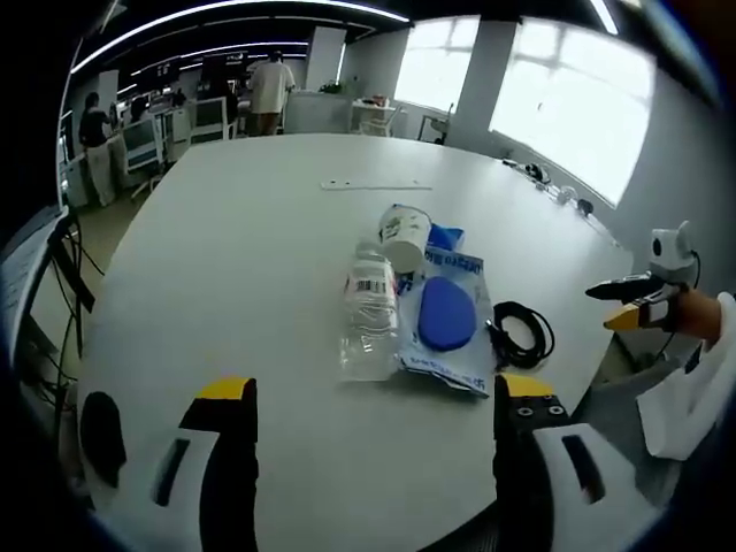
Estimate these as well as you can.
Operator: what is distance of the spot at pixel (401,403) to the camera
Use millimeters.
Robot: 203 millimeters.
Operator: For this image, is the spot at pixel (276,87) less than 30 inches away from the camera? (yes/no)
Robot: No.
